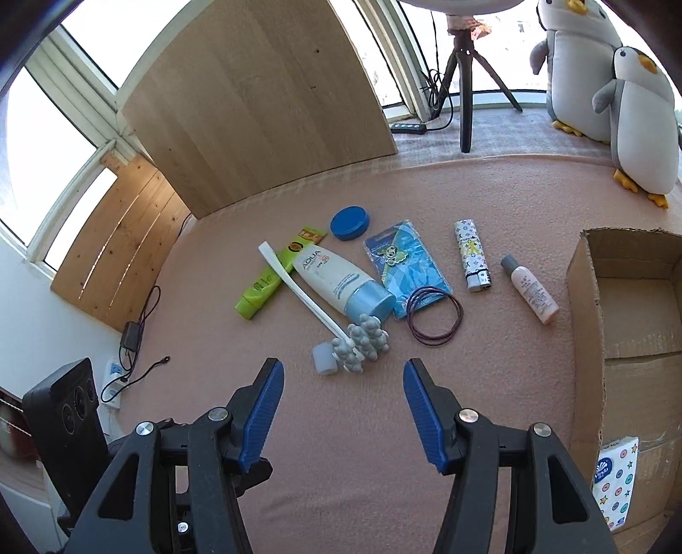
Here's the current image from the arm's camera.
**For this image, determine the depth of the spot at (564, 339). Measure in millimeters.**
162

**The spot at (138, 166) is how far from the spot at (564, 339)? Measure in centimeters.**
94

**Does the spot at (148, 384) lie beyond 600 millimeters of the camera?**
No

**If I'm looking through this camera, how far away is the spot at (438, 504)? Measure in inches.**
6

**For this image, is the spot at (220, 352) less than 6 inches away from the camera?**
No

